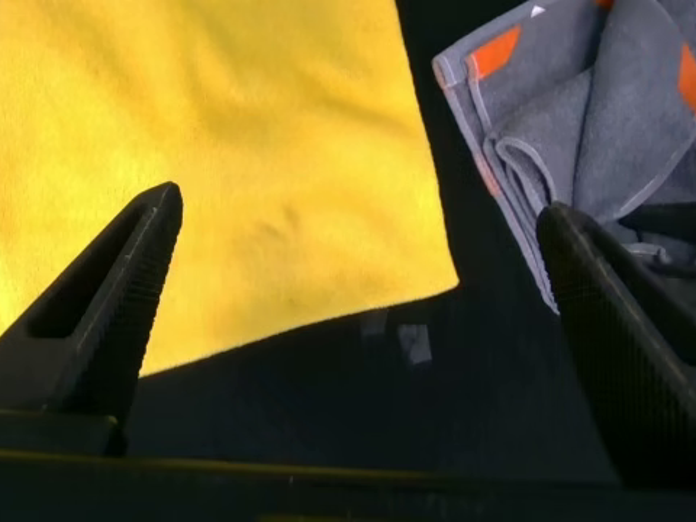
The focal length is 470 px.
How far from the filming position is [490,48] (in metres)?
0.296

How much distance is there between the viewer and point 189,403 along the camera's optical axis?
0.829 feet

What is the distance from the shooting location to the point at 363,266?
0.276 metres

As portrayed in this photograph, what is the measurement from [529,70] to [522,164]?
0.071m

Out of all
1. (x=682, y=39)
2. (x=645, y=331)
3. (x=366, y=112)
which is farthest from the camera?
(x=682, y=39)

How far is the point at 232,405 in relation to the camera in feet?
0.855

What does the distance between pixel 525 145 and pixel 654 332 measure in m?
0.213

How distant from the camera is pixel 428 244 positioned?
0.290m

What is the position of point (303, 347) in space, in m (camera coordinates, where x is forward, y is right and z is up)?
(0.274, -0.026, -0.051)

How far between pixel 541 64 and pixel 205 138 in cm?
21.8

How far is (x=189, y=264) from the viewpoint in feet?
0.813

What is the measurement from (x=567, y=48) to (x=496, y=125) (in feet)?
0.250

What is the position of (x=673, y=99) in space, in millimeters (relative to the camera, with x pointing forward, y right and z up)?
(296, 195, 97)

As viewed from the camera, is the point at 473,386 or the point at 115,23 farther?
the point at 473,386

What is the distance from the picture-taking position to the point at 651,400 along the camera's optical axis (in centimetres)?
8.3

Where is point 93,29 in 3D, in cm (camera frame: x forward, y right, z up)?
(22.6, -12.9, 11.8)

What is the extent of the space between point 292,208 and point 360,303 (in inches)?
2.70

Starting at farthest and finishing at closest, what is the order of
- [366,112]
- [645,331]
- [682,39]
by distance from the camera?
1. [682,39]
2. [366,112]
3. [645,331]

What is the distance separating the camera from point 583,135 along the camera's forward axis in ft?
0.994

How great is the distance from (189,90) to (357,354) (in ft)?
0.583

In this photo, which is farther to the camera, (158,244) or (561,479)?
(561,479)

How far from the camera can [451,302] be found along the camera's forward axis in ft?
1.005

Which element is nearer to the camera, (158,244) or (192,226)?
(158,244)
